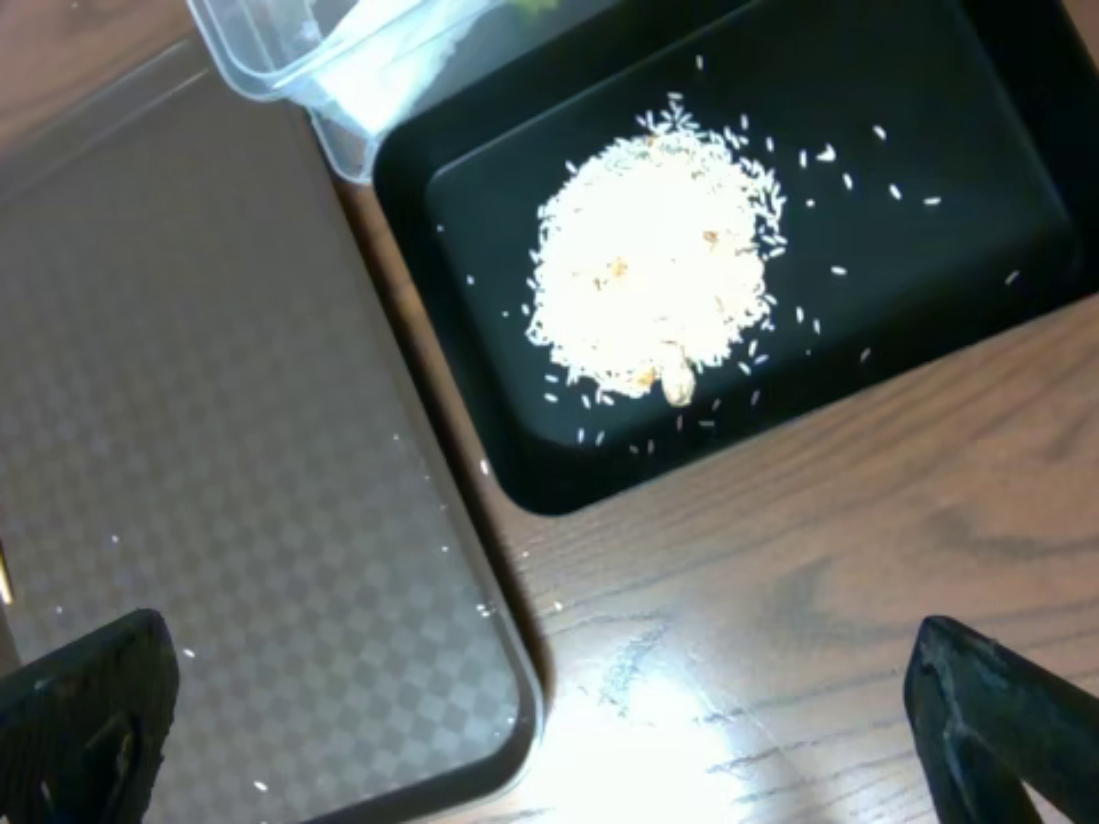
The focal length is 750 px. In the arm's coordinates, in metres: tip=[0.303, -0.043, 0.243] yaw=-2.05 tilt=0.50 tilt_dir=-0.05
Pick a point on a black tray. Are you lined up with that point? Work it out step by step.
Black tray: at (962, 72)
Going straight down, the gripper lands at: (654, 497)
Offset right in the image ≈ 0.129 m
Offset up in the image ≈ 0.184 m
Image right, in the arm's axes = (cos(yaw), sin(yaw)) = (cos(-2.05), sin(-2.05)) = (-0.461, -0.887)
Image up, in the arm's axes = (-sin(yaw), cos(yaw)) = (0.887, -0.461)
Move = offset right × image right + offset up × image up = 0.129 × (-0.461, -0.887) + 0.184 × (0.887, -0.461) = (0.104, -0.199) m
Goal = tip + move = (0.303, -0.043) + (0.104, -0.199) = (0.407, -0.242) m
Length of the move = √(0.104² + (-0.199)²) = 0.225 m
Lined up (within 0.02 m)? 0.225 ≥ 0.02, so no
